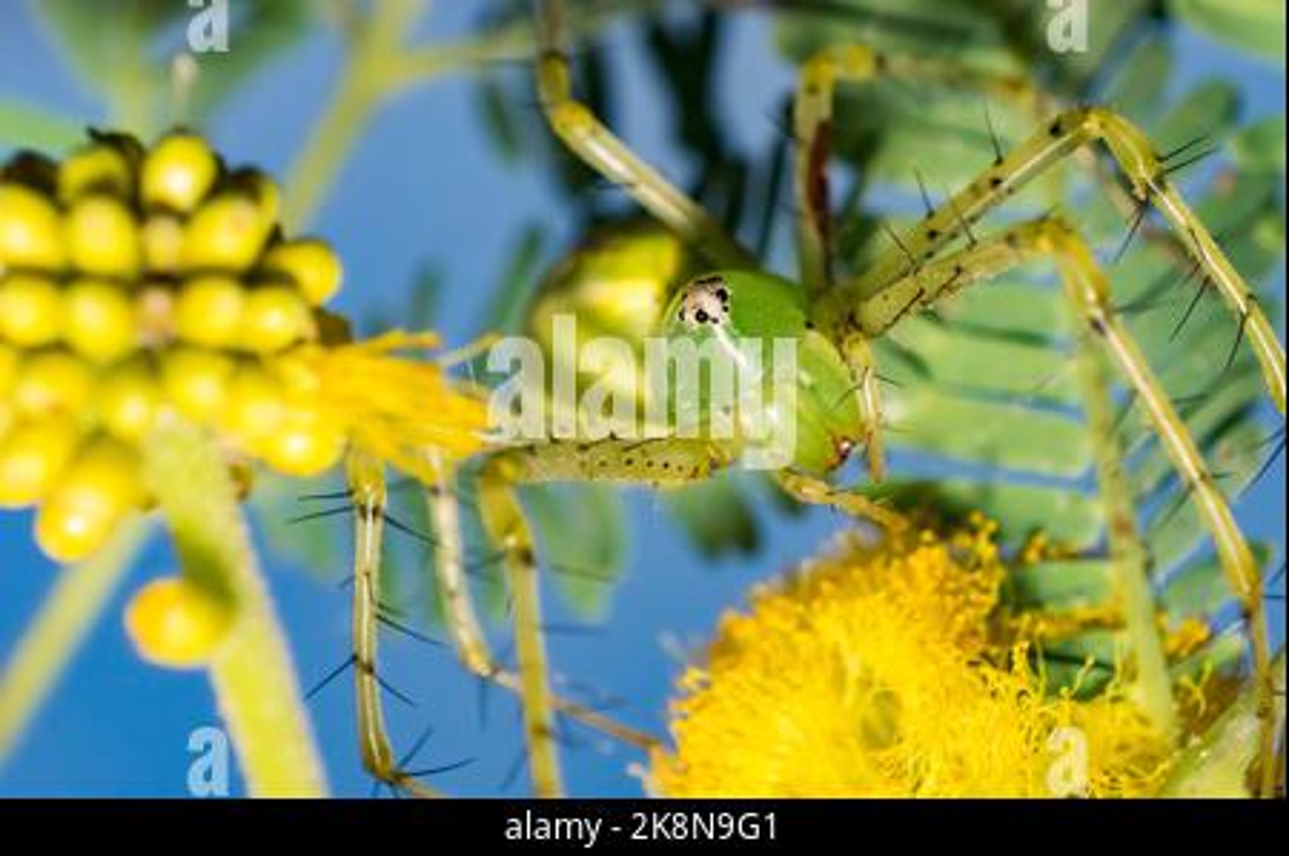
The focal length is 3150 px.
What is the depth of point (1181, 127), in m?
0.09
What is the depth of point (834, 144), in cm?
9.3
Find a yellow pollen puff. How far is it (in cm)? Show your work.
Position in the image: (892, 688)
Edges: (680, 682), (1144, 717)
Size in the image = √((1144 - 680)² + (717 - 682)²) = 465 px
Actual size ≈ 1.2 cm
Distance = focal length · actual size / size in the image = 3150 · 1.2 / 465 = 8.1 cm
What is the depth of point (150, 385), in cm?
6.1
